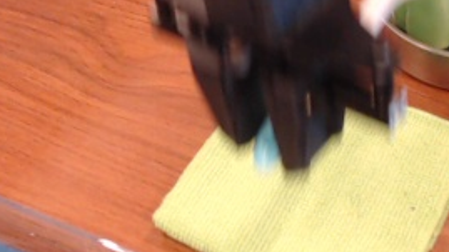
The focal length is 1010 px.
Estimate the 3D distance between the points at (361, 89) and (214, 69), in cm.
5.2
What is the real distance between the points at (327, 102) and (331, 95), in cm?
0.3
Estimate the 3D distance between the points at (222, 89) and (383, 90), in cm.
6.4
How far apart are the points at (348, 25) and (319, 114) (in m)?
0.03
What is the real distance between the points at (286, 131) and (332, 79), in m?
0.03
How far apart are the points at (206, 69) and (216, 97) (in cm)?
1.4
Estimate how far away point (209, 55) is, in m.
0.34
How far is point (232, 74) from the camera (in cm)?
34.8
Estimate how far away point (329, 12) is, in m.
0.32
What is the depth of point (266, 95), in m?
0.37
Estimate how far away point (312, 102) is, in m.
0.32
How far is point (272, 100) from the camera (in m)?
0.38
